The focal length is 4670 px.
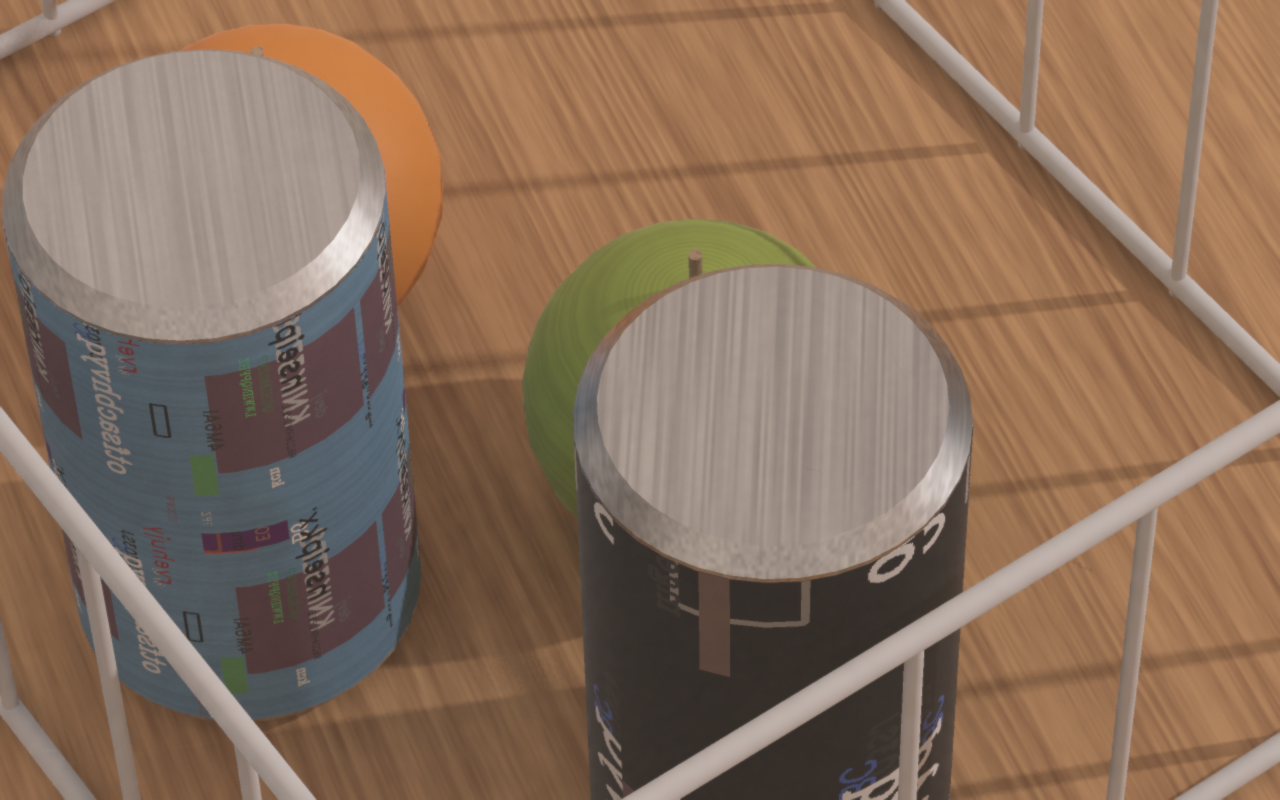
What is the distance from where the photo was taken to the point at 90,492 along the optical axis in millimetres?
831

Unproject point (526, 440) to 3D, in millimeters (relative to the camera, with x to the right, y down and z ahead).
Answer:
(-22, 8, 919)

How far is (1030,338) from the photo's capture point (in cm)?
93.2

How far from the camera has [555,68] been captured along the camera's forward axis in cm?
97.9

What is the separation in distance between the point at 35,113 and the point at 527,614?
0.166 metres

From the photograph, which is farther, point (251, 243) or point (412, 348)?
point (412, 348)

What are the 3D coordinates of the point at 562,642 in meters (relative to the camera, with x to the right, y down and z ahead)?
(-0.015, 0.046, 0.889)

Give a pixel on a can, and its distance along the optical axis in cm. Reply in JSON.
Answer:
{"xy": [767, 530], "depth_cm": 75.2}

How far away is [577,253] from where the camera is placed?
0.948 meters

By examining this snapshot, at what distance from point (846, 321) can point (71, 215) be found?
134 millimetres

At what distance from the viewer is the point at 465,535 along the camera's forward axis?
0.905m

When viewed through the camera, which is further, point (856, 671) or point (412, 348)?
point (412, 348)

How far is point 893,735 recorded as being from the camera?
0.799m

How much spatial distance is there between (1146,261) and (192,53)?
0.719ft

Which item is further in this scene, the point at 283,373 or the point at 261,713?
the point at 261,713

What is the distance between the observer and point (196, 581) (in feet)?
2.751

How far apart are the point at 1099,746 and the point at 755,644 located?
12.8 centimetres

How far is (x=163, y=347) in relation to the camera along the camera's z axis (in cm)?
78.6
